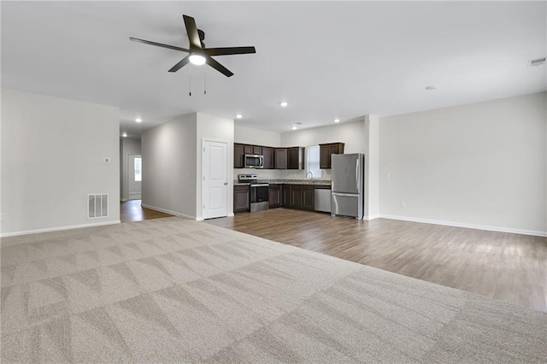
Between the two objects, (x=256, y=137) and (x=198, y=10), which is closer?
(x=198, y=10)

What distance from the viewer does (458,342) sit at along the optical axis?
1.72 m

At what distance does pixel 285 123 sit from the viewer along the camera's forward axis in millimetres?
7578

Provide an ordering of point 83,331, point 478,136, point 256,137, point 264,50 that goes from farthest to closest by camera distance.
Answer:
1. point 256,137
2. point 478,136
3. point 264,50
4. point 83,331

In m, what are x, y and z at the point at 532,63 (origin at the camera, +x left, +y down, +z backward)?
(-3.54, -1.62, -3.44)

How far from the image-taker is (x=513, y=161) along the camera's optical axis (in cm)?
489

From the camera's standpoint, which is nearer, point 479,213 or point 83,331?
point 83,331

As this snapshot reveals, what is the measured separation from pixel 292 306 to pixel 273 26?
2.72 metres

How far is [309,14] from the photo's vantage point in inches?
94.6

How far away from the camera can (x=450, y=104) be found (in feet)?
17.8

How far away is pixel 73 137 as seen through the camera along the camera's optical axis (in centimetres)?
523

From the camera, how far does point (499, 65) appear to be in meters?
3.51

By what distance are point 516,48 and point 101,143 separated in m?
7.26

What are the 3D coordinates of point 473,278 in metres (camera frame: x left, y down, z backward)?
(-2.20, 1.07, -2.77)

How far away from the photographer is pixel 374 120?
666 centimetres

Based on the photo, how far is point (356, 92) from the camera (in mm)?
4684

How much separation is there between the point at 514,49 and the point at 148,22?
13.9 ft

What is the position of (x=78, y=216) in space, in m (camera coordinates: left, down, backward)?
(4.10, 0.73, -5.27)

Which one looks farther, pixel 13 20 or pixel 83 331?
pixel 13 20

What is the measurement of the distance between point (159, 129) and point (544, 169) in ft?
30.4

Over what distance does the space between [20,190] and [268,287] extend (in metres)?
5.22

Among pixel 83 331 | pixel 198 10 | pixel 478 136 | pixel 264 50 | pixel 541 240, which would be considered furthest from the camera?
pixel 478 136

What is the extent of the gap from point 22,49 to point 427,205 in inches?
302
